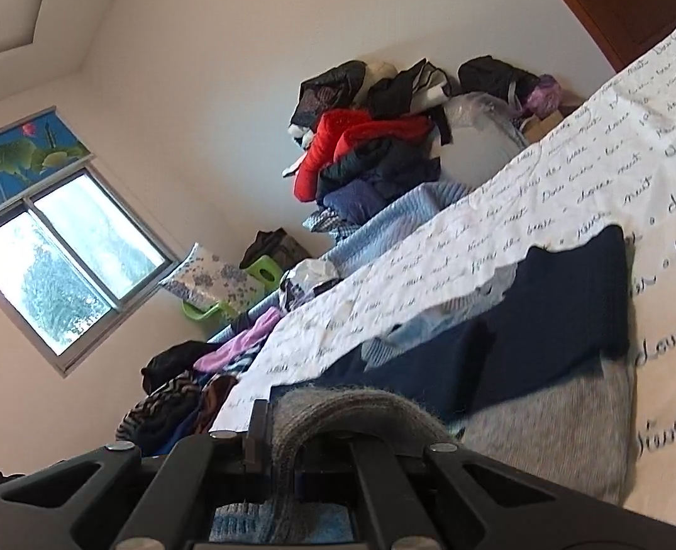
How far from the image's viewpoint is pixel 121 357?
7.806 ft

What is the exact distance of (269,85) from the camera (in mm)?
2705

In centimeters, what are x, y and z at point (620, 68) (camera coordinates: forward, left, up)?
(197.3, -151.5, 108.6)

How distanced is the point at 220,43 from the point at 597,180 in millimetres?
2757

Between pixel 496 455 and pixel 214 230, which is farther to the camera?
pixel 214 230

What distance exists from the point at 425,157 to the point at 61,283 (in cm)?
207.1

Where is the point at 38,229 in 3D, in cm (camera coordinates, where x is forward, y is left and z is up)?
(237.7, 176.3, 29.6)

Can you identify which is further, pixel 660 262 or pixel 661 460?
pixel 660 262

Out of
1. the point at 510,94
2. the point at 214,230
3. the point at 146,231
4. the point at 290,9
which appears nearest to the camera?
the point at 510,94

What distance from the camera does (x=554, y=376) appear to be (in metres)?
0.294

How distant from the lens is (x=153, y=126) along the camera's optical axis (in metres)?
3.093

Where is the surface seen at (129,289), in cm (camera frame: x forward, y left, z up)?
(265.7, 125.6, -8.1)

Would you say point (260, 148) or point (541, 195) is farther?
point (260, 148)

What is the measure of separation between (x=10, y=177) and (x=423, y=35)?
2.542 metres

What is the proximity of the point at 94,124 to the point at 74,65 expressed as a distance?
60.3 cm

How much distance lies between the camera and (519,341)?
1.155 feet

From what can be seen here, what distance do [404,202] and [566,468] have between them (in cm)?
102.9

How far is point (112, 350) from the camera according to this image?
2.360 meters

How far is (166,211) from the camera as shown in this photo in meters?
3.075

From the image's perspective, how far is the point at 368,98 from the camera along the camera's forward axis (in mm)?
2143

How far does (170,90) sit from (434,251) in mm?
2821

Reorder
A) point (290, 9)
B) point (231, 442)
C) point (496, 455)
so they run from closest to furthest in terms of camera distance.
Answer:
1. point (231, 442)
2. point (496, 455)
3. point (290, 9)

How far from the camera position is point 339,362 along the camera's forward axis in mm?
596
